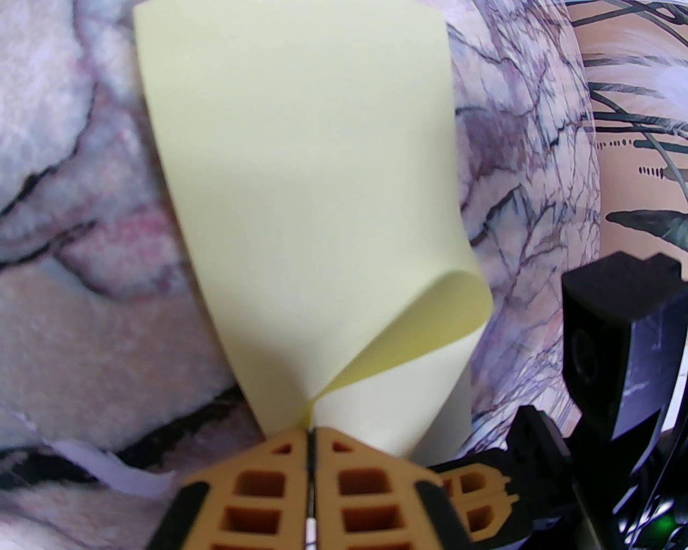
Q: distance from camera to pixel column 341, row 386?
Options: 27 millimetres | 51 millimetres | 96 millimetres | 14 millimetres
A: 96 millimetres
Q: Tell me if the sheet at column 301, row 188 is nearer to the camera than 46 millimetres.
Options: No | Yes
A: No
Q: Tell me how far into the scene the white scrap at column 123, row 475 sits, measured from the camera.
Options: 63 millimetres | 125 millimetres
A: 63 millimetres
Q: what is distance between the sheet at column 301, row 188 and the white scrap at column 123, row 475
Options: 80 millimetres | 351 millimetres | 215 millimetres | 132 millimetres
A: 80 millimetres
